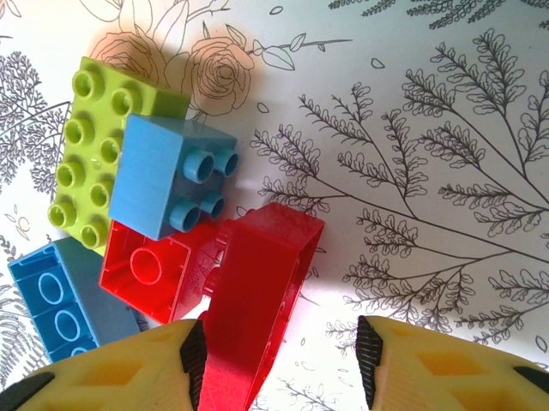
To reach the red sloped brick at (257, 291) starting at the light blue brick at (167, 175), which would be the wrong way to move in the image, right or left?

left

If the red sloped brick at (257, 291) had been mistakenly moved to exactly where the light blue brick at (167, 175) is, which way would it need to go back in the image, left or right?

right

